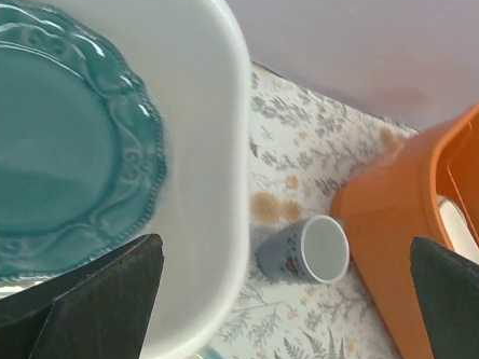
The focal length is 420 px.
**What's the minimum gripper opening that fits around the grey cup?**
0.058 m

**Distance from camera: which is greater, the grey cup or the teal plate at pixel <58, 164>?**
The grey cup

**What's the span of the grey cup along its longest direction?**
0.098 m

